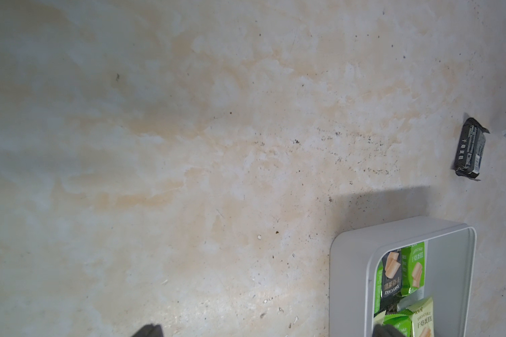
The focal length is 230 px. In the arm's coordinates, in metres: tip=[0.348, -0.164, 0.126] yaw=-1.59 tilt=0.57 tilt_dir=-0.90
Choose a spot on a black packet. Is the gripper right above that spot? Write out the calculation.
Black packet: at (472, 134)
Spot straight below the gripper: (198, 243)
Gap right in the image: about 0.393 m
Gap up in the image: about 0.107 m
Image right, in the arm's axes = (cos(yaw), sin(yaw)) = (cos(-1.59), sin(-1.59)) = (-0.019, -1.000)
Image up, in the arm's axes = (-sin(yaw), cos(yaw)) = (1.000, -0.019)
Move = gap right * image right + gap up * image up = 0.393 * (-0.019, -1.000) + 0.107 * (1.000, -0.019) = (0.100, -0.395) m
New position = tip + move = (0.348, -0.164) + (0.100, -0.395) = (0.448, -0.559) m
Length of the move = sqrt(0.100^2 + (-0.395)^2) = 0.407 m
Lined up (within 0.02 m)? 0.407 >= 0.02, so no
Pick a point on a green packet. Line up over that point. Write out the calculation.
Green packet: at (414, 256)
Spot straight below the gripper: (198, 243)
Gap right in the image: about 0.267 m
Gap up in the image: about -0.045 m
Image right, in the arm's axes = (cos(yaw), sin(yaw)) = (cos(-1.59), sin(-1.59)) = (-0.019, -1.000)
Image up, in the arm's axes = (-sin(yaw), cos(yaw)) = (1.000, -0.019)
Move = gap right * image right + gap up * image up = 0.267 * (-0.019, -1.000) + (-0.045) * (1.000, -0.019) = (-0.050, -0.266) m
New position = tip + move = (0.348, -0.164) + (-0.050, -0.266) = (0.298, -0.430) m
Length of the move = sqrt((-0.050)^2 + (-0.266)^2) = 0.271 m
Lined up before the move (within 0.02 m)? 0.271 >= 0.02, so no
